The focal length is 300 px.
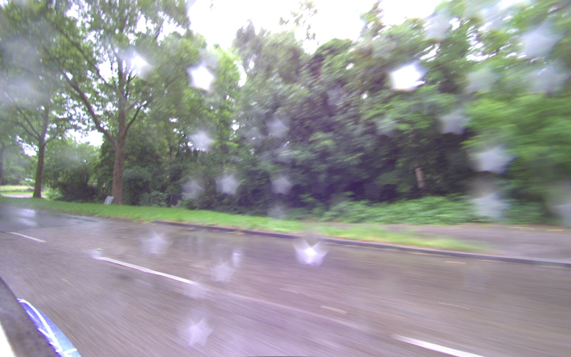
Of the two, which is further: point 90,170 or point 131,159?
point 90,170

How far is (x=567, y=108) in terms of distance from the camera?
866 centimetres

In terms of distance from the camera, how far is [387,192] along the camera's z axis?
49.6 ft

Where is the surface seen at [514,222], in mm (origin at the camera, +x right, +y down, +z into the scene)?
(6957, 1311, 8827)

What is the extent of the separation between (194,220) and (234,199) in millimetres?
9452

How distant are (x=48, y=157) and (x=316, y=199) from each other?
34273 mm

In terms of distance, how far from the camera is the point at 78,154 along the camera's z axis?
35.2 m

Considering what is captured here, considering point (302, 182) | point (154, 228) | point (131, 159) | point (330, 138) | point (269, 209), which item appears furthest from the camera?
point (131, 159)

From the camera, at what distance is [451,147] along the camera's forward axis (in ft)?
46.0

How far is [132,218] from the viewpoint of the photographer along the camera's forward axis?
468 inches

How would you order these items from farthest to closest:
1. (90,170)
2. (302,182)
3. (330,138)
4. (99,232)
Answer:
(90,170) → (302,182) → (330,138) → (99,232)

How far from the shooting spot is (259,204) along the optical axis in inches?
757

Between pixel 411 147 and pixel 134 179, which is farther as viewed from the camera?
pixel 134 179

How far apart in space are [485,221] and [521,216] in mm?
1230

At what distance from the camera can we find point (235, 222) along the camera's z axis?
9.29 m

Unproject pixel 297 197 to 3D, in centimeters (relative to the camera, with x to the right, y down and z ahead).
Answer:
(93, 111, 1650)

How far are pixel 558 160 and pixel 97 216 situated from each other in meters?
17.1

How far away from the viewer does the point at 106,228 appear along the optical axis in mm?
9388

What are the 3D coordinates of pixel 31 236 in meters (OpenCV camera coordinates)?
(-6.80, 1.57, 8.07)

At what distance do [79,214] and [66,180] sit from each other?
99.2 ft

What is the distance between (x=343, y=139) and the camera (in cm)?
1343

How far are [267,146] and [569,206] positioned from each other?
13.2 m

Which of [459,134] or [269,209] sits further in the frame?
[269,209]
